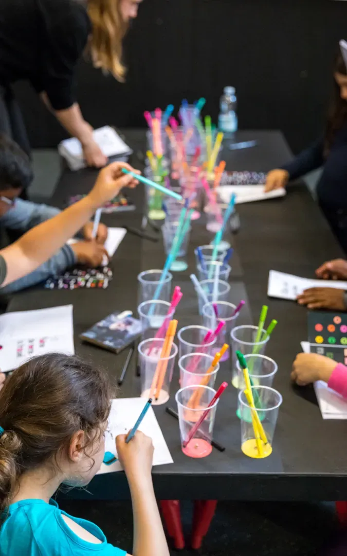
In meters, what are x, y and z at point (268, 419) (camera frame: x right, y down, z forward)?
(0.19, 0.28, 1.06)

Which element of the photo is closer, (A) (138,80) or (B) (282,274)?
(B) (282,274)

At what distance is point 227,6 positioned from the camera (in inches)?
142

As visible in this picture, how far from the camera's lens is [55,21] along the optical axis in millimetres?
1956

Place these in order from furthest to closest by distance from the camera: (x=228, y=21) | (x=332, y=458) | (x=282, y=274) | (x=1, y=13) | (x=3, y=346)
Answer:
(x=228, y=21)
(x=1, y=13)
(x=282, y=274)
(x=3, y=346)
(x=332, y=458)

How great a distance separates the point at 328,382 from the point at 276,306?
1.19ft

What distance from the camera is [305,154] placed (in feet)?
7.47

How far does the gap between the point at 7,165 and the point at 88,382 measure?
93 cm

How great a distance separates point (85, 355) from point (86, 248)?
497 millimetres

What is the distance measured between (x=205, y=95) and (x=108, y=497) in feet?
11.3

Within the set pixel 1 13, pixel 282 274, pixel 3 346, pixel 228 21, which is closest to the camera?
pixel 3 346

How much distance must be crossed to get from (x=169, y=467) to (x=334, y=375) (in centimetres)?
41

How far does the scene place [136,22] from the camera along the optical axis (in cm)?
368

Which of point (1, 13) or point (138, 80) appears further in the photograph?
point (138, 80)

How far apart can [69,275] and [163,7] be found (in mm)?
2703

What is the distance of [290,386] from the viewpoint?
120 centimetres

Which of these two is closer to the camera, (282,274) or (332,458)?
(332,458)

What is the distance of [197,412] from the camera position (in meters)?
1.04

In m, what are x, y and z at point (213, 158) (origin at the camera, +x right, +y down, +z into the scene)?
(0.17, -0.50, 2.26)

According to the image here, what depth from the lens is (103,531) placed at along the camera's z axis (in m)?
1.55

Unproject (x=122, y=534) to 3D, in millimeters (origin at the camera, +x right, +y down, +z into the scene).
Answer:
(-147, 736, 1543)

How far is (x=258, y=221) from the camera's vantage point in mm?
1990

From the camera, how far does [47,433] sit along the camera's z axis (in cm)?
85
